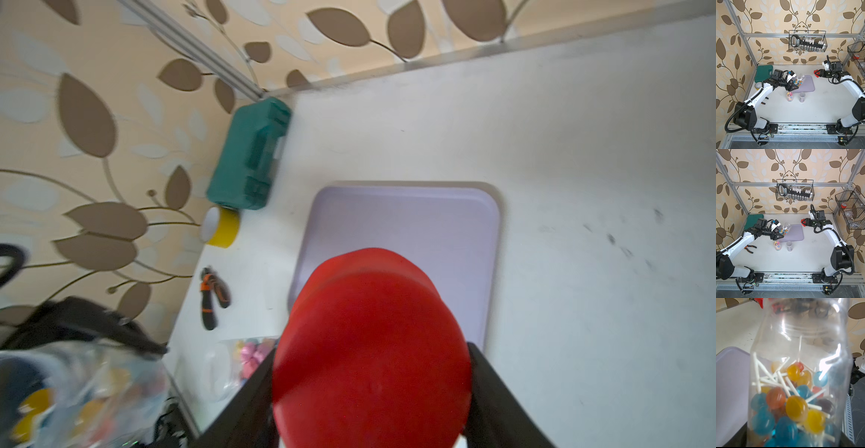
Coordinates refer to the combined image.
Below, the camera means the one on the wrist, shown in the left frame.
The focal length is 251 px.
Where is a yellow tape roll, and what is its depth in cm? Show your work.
Pixel: (222, 230)
Endpoints: (215, 246), (224, 208)
Apparent span = sqrt((224 - 215)**2 + (246 - 208)**2) = 39 px
True span ~ 8.6 cm
Depth = focal length * true span / apparent span = 251 * 8.6 / 39 = 55.3 cm
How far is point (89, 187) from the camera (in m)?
0.546
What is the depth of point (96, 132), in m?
0.541
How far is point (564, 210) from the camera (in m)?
0.255
